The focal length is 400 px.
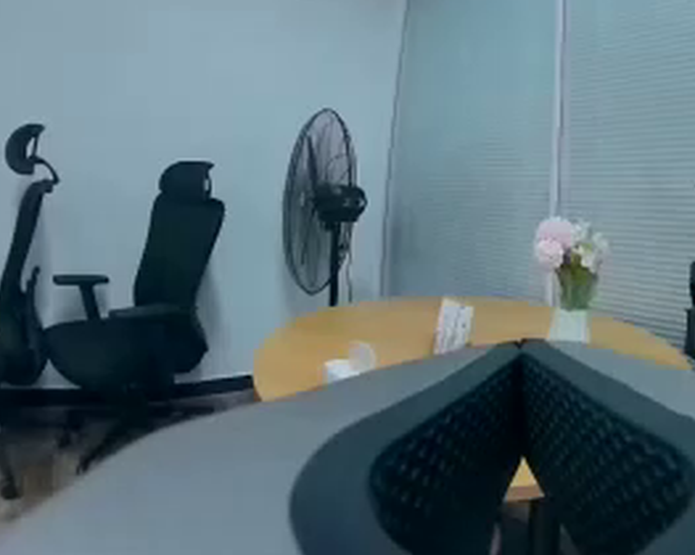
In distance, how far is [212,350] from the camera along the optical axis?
7.530 ft

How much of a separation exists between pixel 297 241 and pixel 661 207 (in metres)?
1.588

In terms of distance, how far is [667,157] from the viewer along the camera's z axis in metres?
0.878

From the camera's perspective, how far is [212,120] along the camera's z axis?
2.021 meters

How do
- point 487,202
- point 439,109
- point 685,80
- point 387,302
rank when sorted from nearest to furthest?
point 685,80, point 387,302, point 487,202, point 439,109

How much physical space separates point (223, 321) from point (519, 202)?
1.625 metres

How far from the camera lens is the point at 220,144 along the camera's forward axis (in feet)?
6.795

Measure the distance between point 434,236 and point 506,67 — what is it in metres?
0.863

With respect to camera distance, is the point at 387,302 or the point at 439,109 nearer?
the point at 387,302

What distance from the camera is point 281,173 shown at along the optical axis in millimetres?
2241

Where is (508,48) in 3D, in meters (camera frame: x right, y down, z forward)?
(0.612, -0.932, 1.373)

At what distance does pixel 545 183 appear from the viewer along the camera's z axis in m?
1.295

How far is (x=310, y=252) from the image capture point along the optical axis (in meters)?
1.979

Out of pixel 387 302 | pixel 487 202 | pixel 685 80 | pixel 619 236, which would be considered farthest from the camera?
pixel 487 202

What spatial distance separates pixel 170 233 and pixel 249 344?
775 mm

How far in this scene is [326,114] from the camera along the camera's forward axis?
1794mm

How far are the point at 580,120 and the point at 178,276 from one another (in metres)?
1.675

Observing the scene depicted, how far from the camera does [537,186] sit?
1330 mm

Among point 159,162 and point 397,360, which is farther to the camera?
point 159,162

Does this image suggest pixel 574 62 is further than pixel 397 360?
Yes

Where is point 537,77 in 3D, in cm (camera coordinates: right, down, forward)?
(68.3, -74.2, 126.2)

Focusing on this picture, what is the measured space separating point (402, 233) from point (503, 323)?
107.1 cm

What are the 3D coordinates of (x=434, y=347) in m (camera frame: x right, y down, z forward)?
(0.200, 0.174, 1.001)
